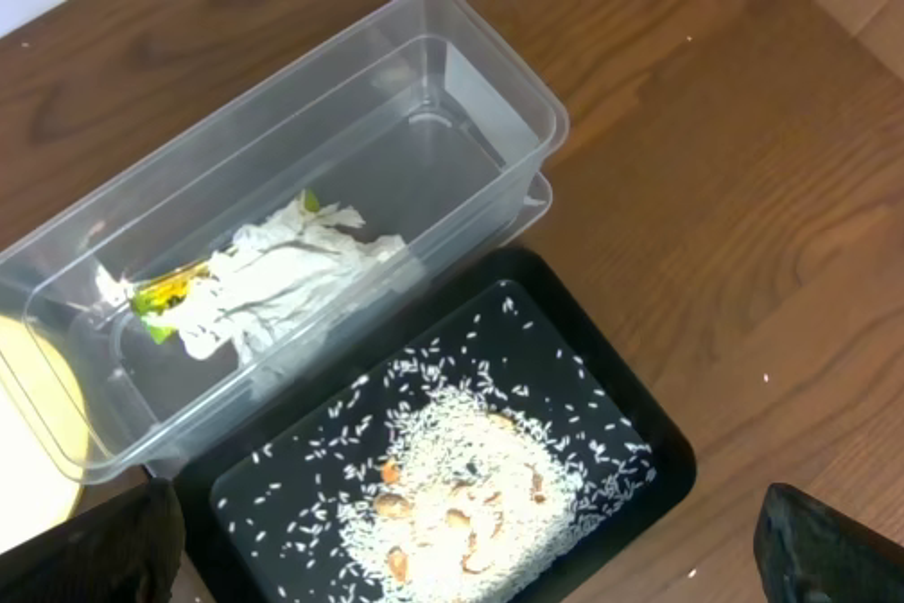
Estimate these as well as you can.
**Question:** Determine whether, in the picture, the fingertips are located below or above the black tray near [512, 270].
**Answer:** below

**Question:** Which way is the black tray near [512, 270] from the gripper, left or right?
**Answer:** right

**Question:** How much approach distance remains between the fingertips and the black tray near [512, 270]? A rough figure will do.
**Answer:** around 12in

